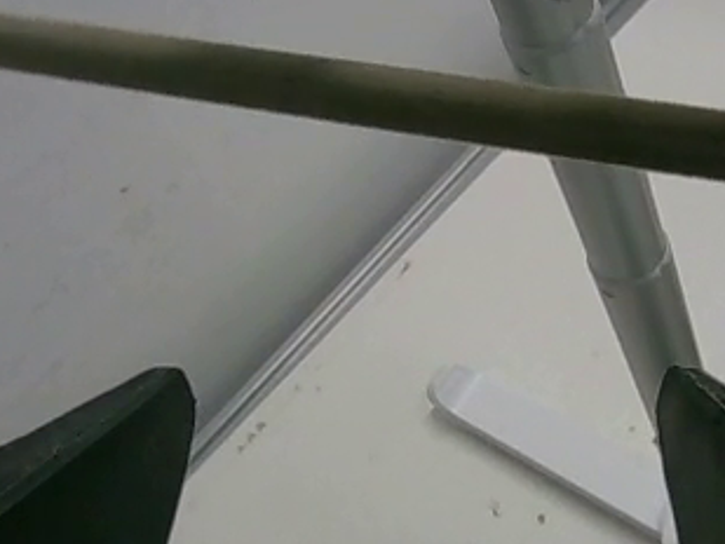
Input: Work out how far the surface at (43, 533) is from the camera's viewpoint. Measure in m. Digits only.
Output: 0.102
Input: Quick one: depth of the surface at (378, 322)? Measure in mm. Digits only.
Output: 609
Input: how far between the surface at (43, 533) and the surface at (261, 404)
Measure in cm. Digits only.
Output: 50.8
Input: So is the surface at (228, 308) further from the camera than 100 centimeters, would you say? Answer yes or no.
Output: no
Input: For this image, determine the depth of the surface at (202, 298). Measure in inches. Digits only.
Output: 24.4
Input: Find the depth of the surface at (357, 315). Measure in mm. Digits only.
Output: 621
